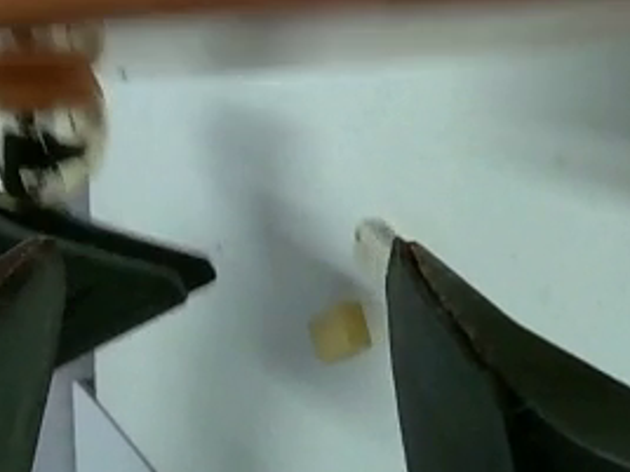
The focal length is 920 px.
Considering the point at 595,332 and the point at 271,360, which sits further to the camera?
the point at 271,360

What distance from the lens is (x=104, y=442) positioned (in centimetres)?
80.7

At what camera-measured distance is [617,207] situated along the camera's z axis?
0.305m

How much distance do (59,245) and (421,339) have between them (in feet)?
0.879

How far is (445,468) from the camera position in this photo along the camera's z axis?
0.113 metres

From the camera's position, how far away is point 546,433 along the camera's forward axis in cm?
7.7

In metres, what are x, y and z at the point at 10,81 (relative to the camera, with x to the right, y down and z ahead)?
(-0.040, -0.020, 0.118)

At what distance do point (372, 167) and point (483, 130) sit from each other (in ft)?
0.251

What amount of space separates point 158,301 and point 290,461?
19.5 centimetres

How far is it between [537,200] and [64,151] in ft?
0.788

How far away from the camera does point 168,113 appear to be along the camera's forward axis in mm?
617

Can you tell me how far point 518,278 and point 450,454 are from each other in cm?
24.7

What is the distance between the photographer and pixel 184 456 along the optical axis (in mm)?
666

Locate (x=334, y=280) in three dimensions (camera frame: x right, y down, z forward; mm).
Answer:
(9, 21, 461)

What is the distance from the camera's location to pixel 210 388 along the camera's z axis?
1.997ft

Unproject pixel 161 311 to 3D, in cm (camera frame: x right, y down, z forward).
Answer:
(-6.1, 2.9, 36.6)

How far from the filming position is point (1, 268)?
0.415ft

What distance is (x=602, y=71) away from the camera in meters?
0.302

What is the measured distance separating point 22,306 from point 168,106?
0.503 meters
